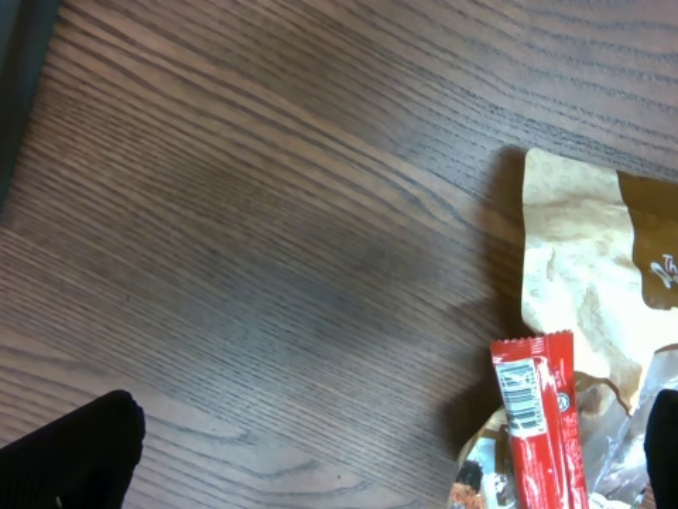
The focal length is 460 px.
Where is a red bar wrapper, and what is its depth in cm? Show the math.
Position in the image: (531, 359)
Edge pixels: (508, 426), (577, 420)
Apparent span = sqrt((577 - 508)**2 + (426 - 420)**2) = 69 px
Real span ~ 2.9 cm
Depth = focal length * real span / apparent span = 460 * 2.9 / 69 = 19.3 cm
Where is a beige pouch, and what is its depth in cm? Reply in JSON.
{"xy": [663, 263], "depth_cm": 18.7}
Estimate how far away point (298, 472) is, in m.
0.248
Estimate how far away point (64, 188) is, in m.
0.209
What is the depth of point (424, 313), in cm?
22.9
